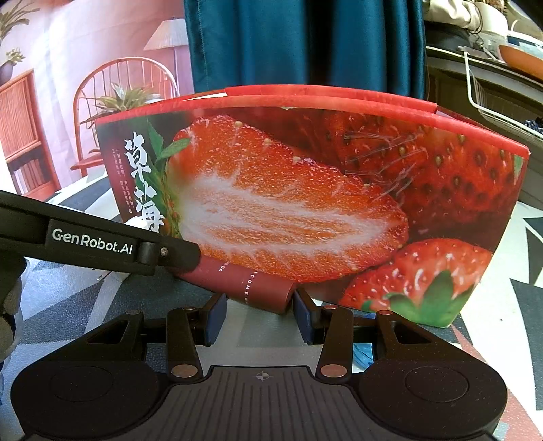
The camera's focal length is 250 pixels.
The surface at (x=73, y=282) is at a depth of 19.3 centimetres.
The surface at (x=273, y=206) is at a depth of 14.1 centimetres.
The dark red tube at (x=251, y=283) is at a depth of 15.8 centimetres.
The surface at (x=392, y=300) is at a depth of 14.0 centimetres.
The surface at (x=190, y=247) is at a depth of 14.4 centimetres.
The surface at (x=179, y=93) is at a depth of 80.4 centimetres.
